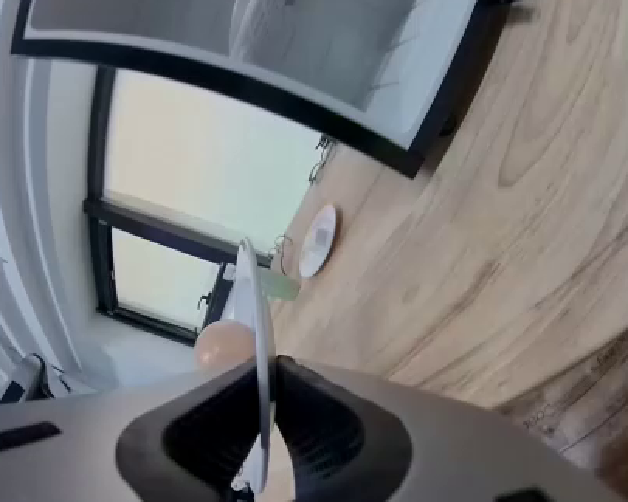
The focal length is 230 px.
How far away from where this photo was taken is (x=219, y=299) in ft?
4.445

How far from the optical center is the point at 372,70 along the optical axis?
0.300m

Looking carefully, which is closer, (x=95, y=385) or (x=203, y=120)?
(x=203, y=120)

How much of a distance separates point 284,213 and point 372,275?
3.055 ft

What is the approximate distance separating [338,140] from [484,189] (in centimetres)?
12.5

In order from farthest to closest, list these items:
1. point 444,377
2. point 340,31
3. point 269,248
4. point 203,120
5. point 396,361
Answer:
point 269,248 > point 203,120 > point 340,31 > point 396,361 > point 444,377

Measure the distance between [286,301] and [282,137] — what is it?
0.735m

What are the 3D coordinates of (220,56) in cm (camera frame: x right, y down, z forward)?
(-6.9, -15.7, 14.4)

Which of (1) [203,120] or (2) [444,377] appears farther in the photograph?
(1) [203,120]

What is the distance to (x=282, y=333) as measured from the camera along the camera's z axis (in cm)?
49.3

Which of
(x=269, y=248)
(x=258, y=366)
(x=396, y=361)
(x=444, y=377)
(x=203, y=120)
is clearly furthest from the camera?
(x=269, y=248)

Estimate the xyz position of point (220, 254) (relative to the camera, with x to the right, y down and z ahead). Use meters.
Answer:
(-0.477, 0.023, 1.143)

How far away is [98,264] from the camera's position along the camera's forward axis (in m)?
1.108

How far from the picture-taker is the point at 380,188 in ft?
1.051

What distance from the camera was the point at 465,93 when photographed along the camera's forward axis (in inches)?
7.83

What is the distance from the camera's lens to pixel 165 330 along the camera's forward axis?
4.792 feet

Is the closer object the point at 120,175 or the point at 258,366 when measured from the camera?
the point at 258,366

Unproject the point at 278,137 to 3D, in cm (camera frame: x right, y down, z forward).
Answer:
(-14.4, -49.6, 94.4)

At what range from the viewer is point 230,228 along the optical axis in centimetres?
117.6

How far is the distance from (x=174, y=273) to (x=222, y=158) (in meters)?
0.766

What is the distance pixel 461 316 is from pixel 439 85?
0.622 feet

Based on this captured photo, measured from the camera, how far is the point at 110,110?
744 millimetres

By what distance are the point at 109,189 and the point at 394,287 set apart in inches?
56.13
